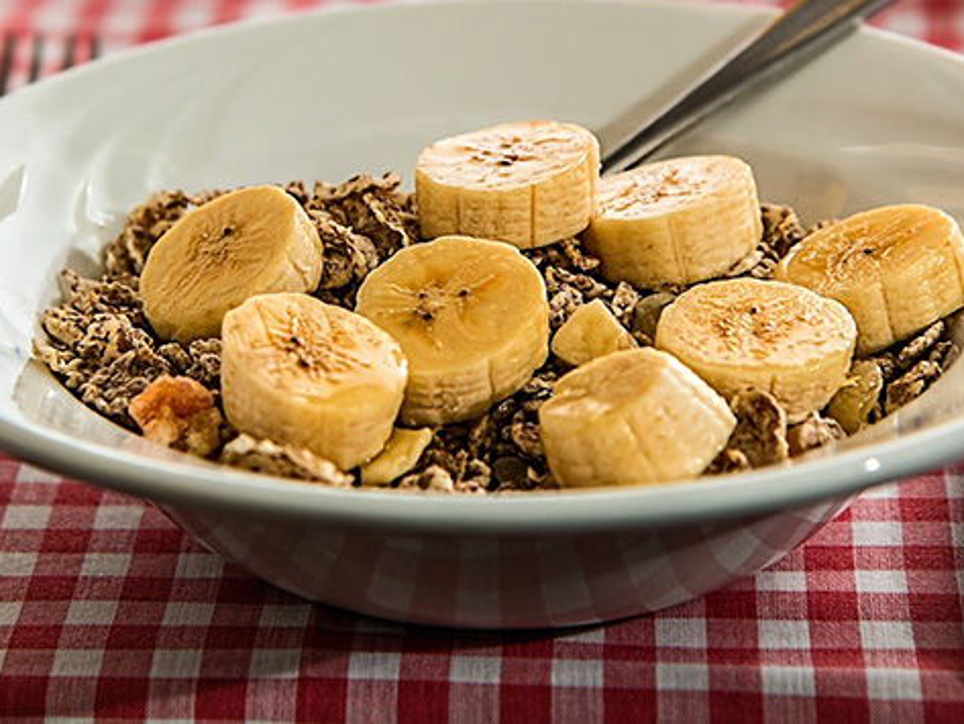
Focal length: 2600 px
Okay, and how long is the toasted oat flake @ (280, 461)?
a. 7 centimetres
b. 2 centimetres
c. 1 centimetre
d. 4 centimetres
b.
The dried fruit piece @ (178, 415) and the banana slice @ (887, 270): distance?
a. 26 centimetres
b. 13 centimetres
b.
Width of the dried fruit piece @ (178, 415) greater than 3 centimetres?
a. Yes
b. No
b.
